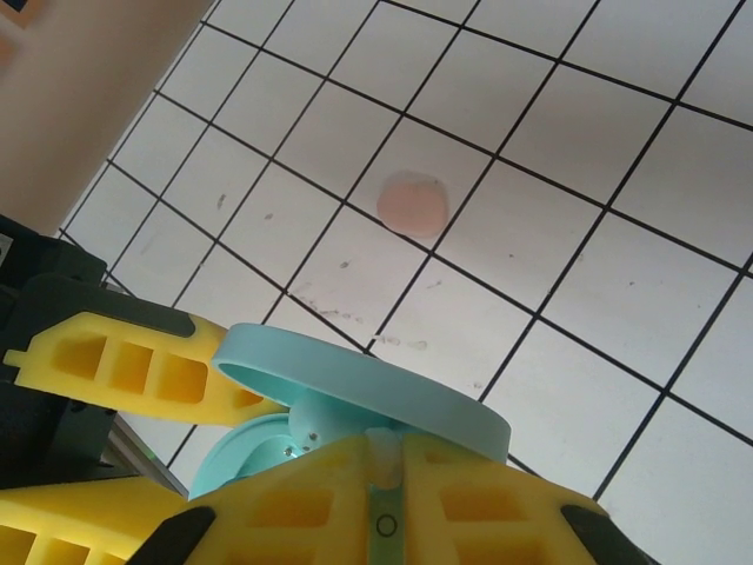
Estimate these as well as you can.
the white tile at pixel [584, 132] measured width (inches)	3.7
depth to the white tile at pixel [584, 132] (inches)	14.9
